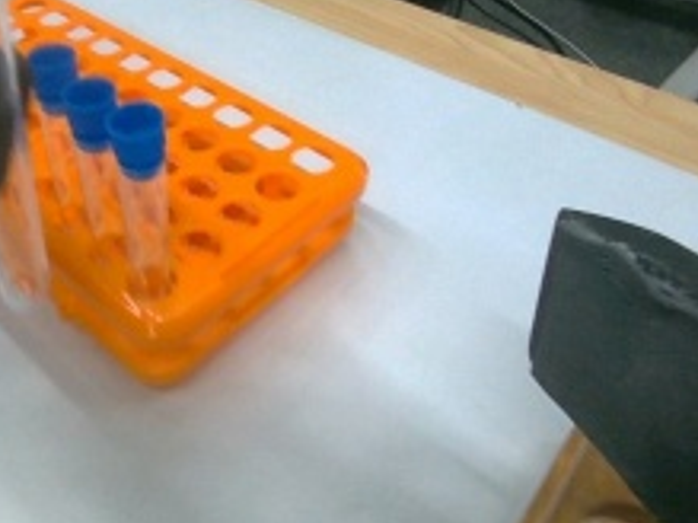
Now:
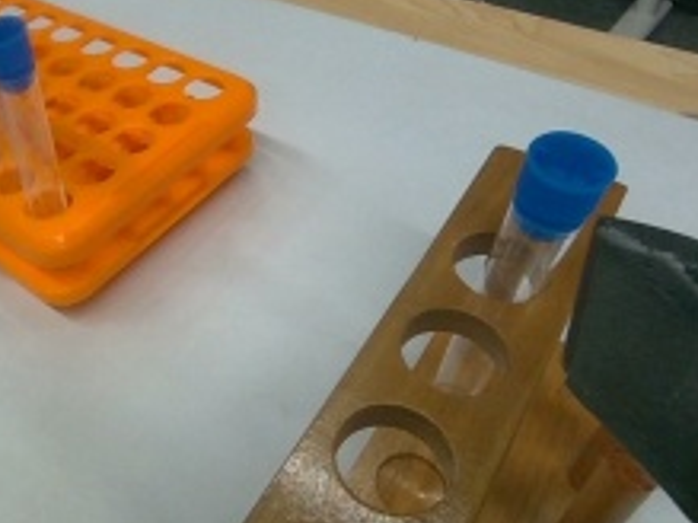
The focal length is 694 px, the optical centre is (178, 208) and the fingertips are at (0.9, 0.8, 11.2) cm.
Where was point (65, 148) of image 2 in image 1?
[166, 212]
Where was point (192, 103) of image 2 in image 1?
[302, 176]
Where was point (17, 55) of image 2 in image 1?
[152, 149]
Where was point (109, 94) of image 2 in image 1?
[213, 155]
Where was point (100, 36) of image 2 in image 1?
[200, 85]
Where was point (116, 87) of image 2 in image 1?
[220, 148]
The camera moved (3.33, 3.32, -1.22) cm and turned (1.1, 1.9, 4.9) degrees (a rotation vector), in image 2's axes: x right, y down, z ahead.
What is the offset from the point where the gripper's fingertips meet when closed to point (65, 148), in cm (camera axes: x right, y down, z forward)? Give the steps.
In image 1: (166, 212)
Lens distortion: small
Without the rotation = (166, 212) rotated by (-1.1, -1.9, -4.9) degrees = (144, 227)
Shift in x = 144 - 65 = 79 px
Pixels from centre = 144 - 178 = -34 px
Depth = (focal length * move right - pixels from centre * move ahead) / shift = (694 * 3.33 - (-34) * (-1.22)) / 79 = (2311.02 - 41.48) / 79 = 2269.54 / 79 = 28.7 cm
Right of the camera = (x - centre x) * depth / focal length = (65 - 178) * 28.7 / 694 = -4.7 cm
Down from the camera = (y - centre y) * depth / focal length = (148 - 208) * 28.7 / 694 = -2.5 cm
Offset = (right, down, depth) - fingertips = (-4.7, -2.5, 28.7) - (0.9, 0.8, 11.2) = (-5.6, -3.3, 17.5) cm
Between the fingers? no
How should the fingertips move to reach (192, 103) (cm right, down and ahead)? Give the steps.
In image 1: (302, 176)
Lens distortion: small
Without the rotation = (302, 176) rotated by (-1.1, -1.9, -4.9) degrees = (276, 180)
Shift in x = 276 - 192 = 84 px
Pixels from centre = 276 - 178 = 98 px
Depth = (focal length * move right - pixels from centre * move ahead) / shift = (694 * 3.33 - 98 * (-1.22)) / 84 = (2311.02 - (-119.56)) / 84 = 2430.58 / 84 = 28.9 cm
Right of the camera = (x - centre x) * depth / focal length = (192 - 178) * 28.9 / 694 = 0.6 cm
Down from the camera = (y - centre y) * depth / focal length = (103 - 208) * 28.9 / 694 = -4.4 cm
Offset = (right, down, depth) - fingertips = (0.6, -4.4, 28.9) - (0.9, 0.8, 11.2) = (-0.3, -5.2, 17.7) cm
Between the fingers? no
